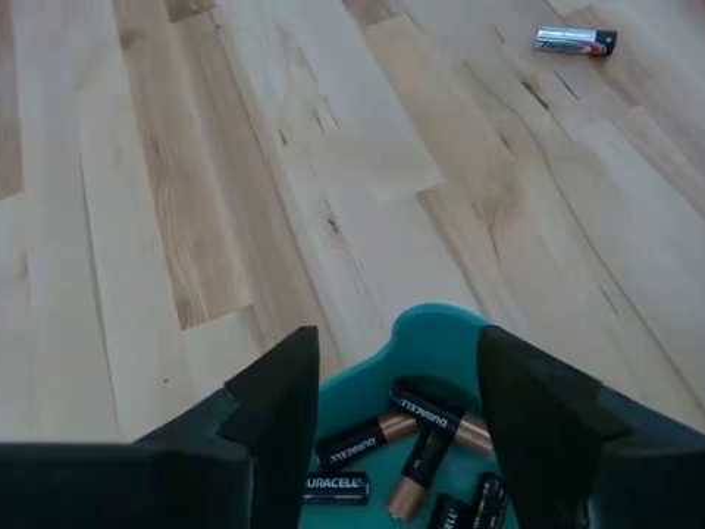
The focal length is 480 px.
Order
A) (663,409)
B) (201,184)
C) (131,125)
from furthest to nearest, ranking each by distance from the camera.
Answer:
(131,125)
(201,184)
(663,409)

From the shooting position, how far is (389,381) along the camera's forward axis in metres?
0.213

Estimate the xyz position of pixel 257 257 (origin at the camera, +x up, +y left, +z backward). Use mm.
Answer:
(4, 56, -279)

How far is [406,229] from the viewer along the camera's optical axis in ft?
0.900

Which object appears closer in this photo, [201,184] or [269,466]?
[269,466]

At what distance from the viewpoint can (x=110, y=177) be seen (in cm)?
32.0

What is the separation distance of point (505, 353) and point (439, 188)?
206 millimetres

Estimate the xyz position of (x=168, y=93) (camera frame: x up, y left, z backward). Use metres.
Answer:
(0.126, 0.136, -0.348)

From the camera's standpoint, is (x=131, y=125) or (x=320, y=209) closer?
(x=320, y=209)

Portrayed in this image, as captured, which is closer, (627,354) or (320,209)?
(627,354)

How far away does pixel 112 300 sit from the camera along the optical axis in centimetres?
27.9

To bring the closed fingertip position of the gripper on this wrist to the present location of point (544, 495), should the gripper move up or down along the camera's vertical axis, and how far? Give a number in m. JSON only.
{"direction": "down", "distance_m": 0.017}

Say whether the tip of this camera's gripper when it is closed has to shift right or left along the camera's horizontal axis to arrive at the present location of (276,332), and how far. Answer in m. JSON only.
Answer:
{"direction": "left", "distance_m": 0.051}

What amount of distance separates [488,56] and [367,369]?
24.0 cm

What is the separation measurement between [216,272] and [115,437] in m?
0.102

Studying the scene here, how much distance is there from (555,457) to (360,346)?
7.14 inches

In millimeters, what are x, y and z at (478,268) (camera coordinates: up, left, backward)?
(-2, -68, -258)

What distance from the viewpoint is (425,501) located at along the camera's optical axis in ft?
0.688

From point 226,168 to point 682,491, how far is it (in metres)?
0.300

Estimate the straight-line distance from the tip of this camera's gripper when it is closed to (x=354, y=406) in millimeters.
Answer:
114

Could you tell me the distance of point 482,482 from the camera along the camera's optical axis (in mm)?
205

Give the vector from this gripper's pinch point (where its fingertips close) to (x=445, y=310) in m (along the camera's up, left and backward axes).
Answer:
(0.003, -0.024, -0.061)

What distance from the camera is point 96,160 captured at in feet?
1.079

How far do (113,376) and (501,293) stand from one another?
215mm

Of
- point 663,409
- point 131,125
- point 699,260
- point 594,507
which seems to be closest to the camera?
point 594,507

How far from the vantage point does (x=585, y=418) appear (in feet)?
0.209

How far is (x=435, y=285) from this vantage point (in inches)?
10.13
